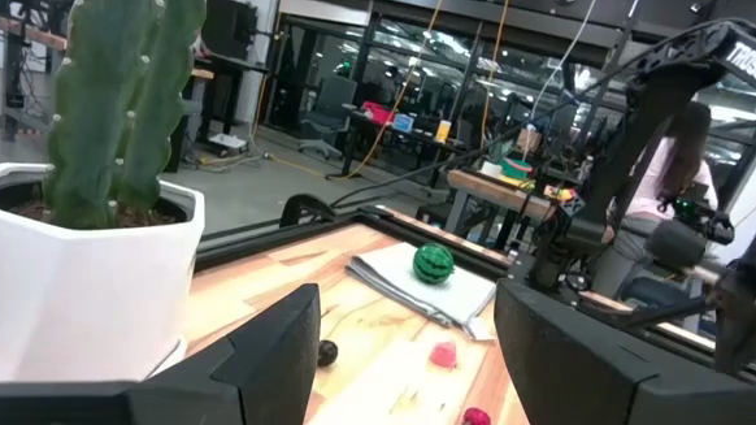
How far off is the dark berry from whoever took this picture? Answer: 0.391 metres.
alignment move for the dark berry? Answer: Left: 0.046 metres, down: 0.188 metres.
